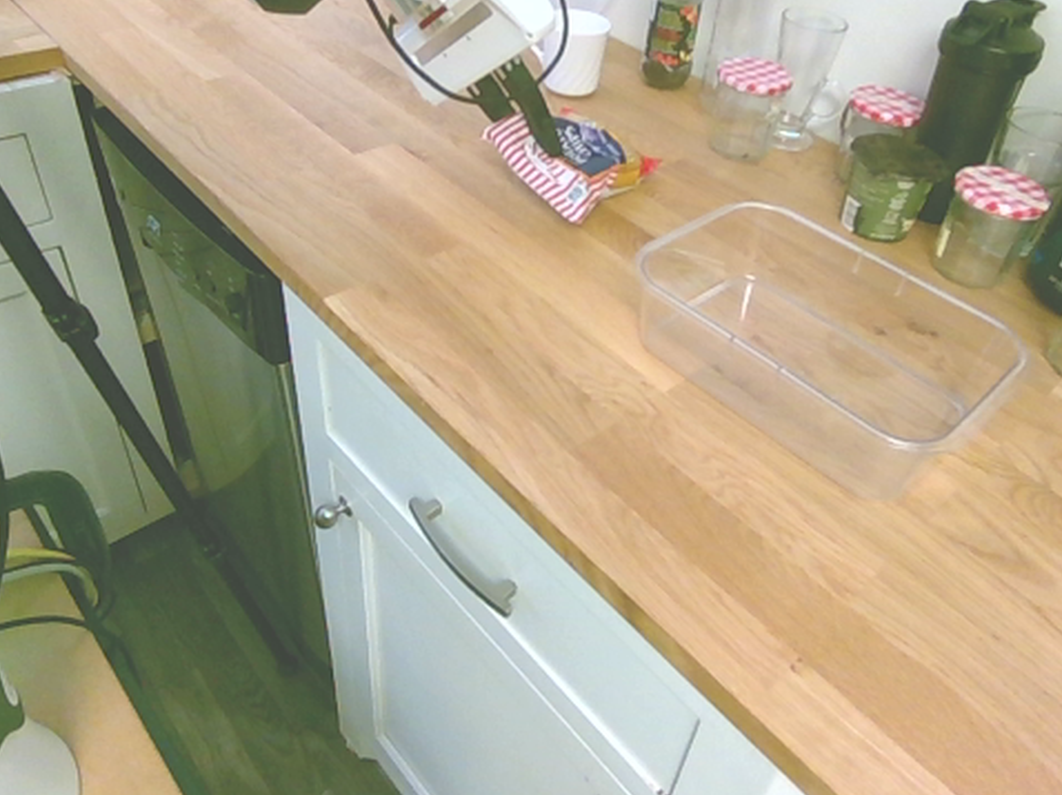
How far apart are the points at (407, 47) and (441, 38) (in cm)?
5.2
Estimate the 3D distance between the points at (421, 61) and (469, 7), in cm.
11.3
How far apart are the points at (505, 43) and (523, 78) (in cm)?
4.8
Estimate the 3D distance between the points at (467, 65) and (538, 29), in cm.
10.0
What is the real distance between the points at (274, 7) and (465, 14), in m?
0.165
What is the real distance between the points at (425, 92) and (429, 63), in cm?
4.2
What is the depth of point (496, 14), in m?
0.732
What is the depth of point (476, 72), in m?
0.800
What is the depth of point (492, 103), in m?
0.828
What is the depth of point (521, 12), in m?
0.718
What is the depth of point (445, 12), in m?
0.765
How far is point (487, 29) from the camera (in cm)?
75.2
